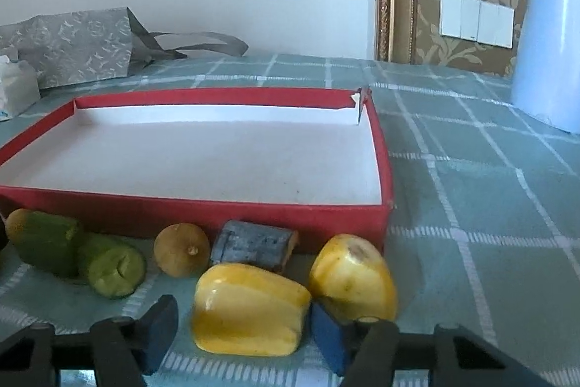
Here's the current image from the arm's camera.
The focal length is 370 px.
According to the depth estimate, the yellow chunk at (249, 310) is 0.14 meters from the camera.
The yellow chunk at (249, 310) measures 0.05 meters across.
